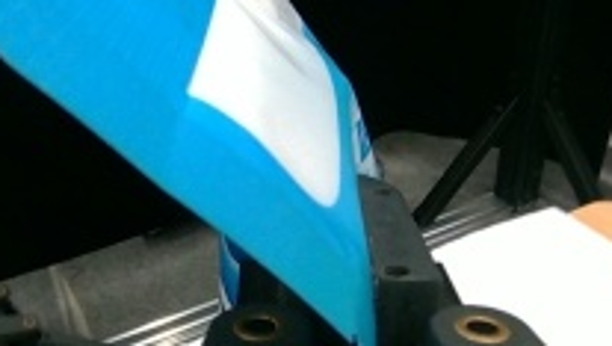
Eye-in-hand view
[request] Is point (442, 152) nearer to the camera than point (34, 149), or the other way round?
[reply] point (34, 149)
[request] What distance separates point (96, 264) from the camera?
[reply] roughly 5 feet
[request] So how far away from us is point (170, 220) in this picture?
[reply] roughly 5 feet
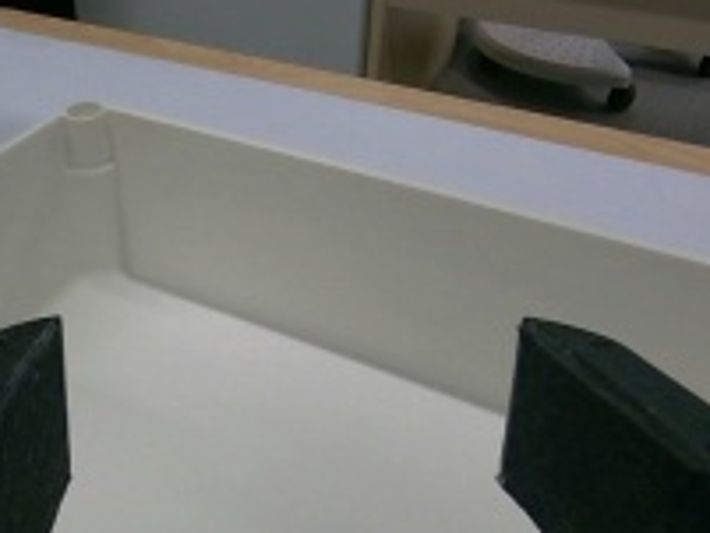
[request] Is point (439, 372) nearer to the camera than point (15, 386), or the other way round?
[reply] point (15, 386)
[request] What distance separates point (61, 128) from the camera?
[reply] roughly 1 foot
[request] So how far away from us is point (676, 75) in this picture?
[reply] roughly 7 feet
